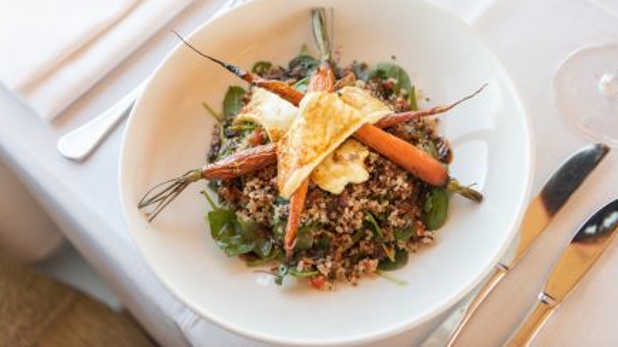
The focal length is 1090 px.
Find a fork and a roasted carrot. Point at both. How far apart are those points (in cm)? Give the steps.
Fork: pixel (117, 113), depth ≈ 66.3 cm
Roasted carrot: pixel (365, 130), depth ≈ 58.9 cm
Offset across the image ≈ 15.0 cm
Depth offset = 66.3 - 58.9 = 7.4 cm
Straight-line distance = sqrt(offset across the image^2 + depth offset^2) = sqrt(15.0^2 + 7.4^2) = 16.7 cm
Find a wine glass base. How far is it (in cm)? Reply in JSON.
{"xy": [614, 111], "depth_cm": 65.7}
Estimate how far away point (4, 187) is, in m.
0.76
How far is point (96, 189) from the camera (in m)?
0.64
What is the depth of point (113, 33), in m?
0.69
